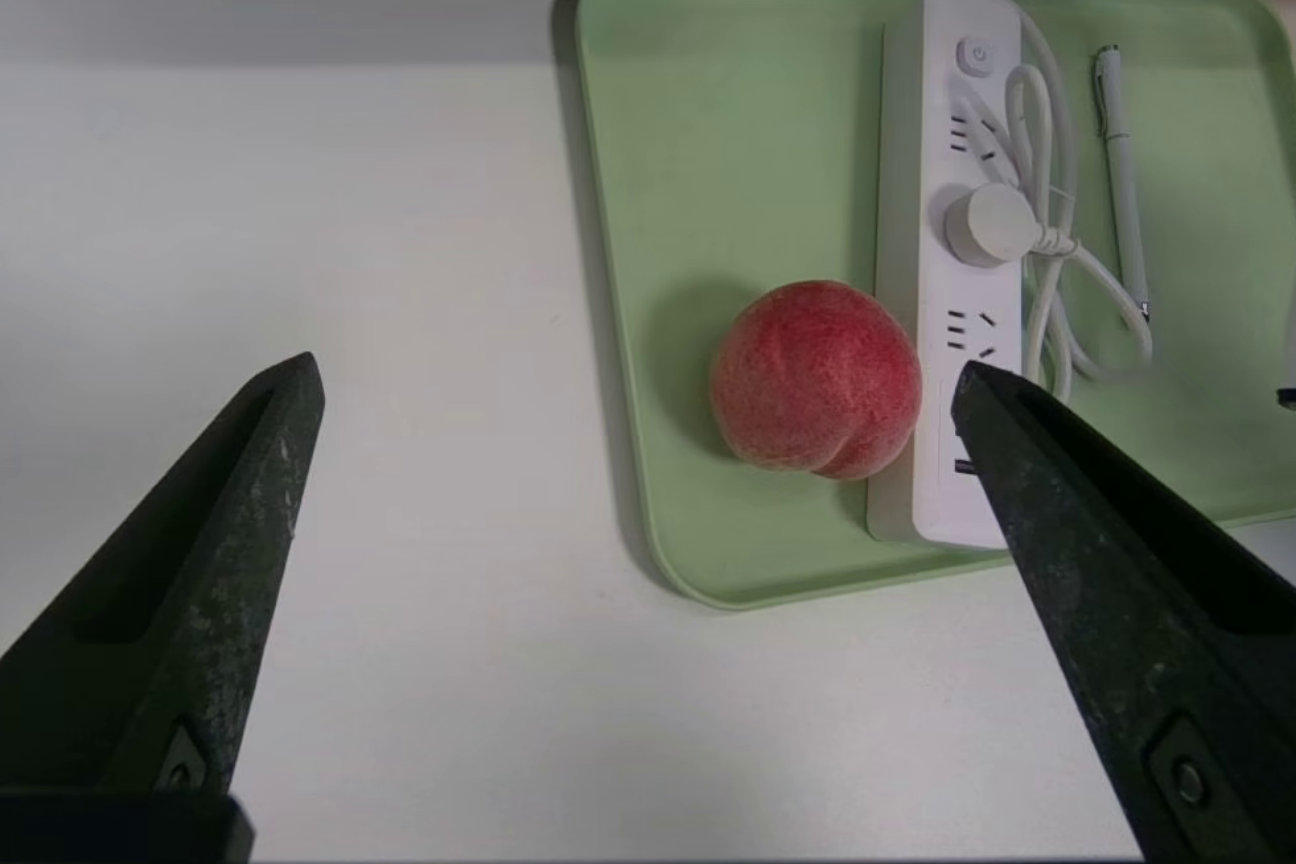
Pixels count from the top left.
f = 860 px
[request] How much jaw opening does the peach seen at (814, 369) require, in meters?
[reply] A gripper closing on the peach seen at (814, 369) needs an opening of about 0.068 meters.
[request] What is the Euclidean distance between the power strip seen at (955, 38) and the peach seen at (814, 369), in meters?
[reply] The segment joining the power strip seen at (955, 38) and the peach seen at (814, 369) has a length of 0.184 meters.
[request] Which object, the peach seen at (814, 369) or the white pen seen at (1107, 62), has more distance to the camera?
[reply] Depth comparison of the peach seen at (814, 369) and the white pen seen at (1107, 62): the farther is the white pen.
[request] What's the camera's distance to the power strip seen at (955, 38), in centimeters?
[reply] In this image, the depth of the power strip seen at (955, 38) is roughly 35.5 centimeters.
